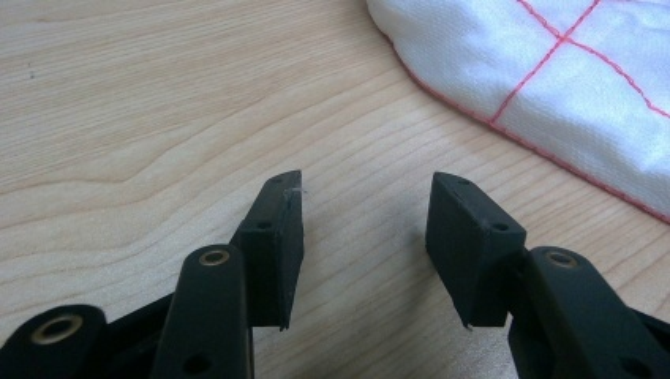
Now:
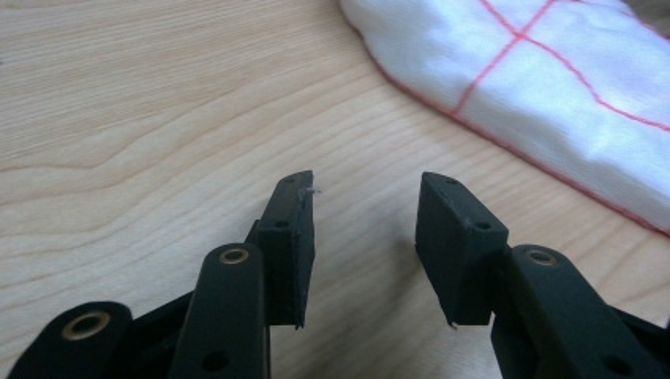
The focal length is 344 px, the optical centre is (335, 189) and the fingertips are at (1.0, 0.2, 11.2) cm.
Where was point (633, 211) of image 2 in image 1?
out of view
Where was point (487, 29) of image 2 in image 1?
[528, 32]
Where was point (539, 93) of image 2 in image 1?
[587, 100]
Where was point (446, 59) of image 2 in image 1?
[484, 65]
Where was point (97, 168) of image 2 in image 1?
[126, 182]
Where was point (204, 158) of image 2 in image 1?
[233, 171]
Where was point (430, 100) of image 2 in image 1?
[465, 107]
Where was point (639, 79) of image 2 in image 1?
out of view
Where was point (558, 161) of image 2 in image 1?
[607, 173]
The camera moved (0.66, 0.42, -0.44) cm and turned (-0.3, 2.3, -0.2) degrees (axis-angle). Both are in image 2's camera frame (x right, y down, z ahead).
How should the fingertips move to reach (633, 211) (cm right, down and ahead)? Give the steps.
In image 1: out of view, so can't triangulate
Estimated depth ≈ 11.8 cm
Right of the camera ≈ 10.4 cm
Down from the camera ≈ 0.8 cm
Offset = (right, down, depth) - fingertips = (10.4, 0.8, 11.8) - (1.0, 0.2, 11.2) = (9.4, 0.6, 0.6) cm
Between the fingers? no
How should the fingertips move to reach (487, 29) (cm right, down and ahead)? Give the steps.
In image 1: (528, 32)
Lens distortion: small
Corrected for the turn = (528, 32) rotated by (0.3, -2.3, 0.2) degrees = (511, 34)
Disparity in x = 511 - 487 = 24 px
Pixels from centre = 511 - 335 = 176 px
Depth = (focal length · move right - pixels from centre · move ahead) / disparity = (344 · 0.66 - 176 · (-0.44)) / 24 = (227.04 - (-77.44)) / 24 = 304.48 / 24 = 12.7 cm
Right of the camera = (x - centre x) · depth / focal length = (487 - 335) · 12.7 / 344 = 5.6 cm
Down from the camera = (y - centre y) · depth / focal length = (29 - 189) · 12.7 / 344 = -5.9 cm
Offset = (right, down, depth) - fingertips = (5.6, -5.9, 12.7) - (1.0, 0.2, 11.2) = (4.6, -6.1, 1.5) cm
Between the fingers? no
